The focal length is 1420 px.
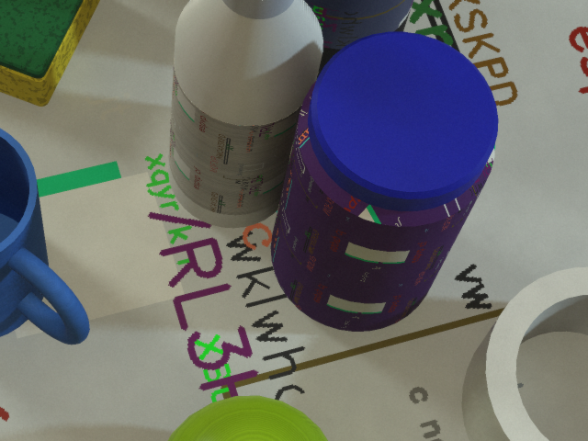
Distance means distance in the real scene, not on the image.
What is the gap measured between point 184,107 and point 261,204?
8.0cm

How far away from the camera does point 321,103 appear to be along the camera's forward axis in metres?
0.531

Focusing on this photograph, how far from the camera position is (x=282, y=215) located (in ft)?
1.987

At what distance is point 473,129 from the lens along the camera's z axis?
53.3 cm

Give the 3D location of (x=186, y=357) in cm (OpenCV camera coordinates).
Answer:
(-4.8, 6.2, 63.7)

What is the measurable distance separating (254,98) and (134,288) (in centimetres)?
13.5

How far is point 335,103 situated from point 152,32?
0.198m

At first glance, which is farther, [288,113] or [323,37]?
[323,37]

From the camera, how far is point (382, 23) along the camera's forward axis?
25.67 inches

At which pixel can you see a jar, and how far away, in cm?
(381, 178), 52.1 cm

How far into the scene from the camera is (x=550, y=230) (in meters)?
0.681

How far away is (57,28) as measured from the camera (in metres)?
0.659

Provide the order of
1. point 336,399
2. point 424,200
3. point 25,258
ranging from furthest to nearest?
1. point 336,399
2. point 25,258
3. point 424,200

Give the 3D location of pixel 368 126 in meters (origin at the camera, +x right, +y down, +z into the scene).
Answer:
(0.028, -0.035, 0.529)

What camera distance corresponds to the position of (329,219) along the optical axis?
551 mm

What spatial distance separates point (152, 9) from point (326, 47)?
100mm

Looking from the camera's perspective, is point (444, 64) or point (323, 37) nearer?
point (444, 64)

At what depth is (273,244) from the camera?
2.113 ft
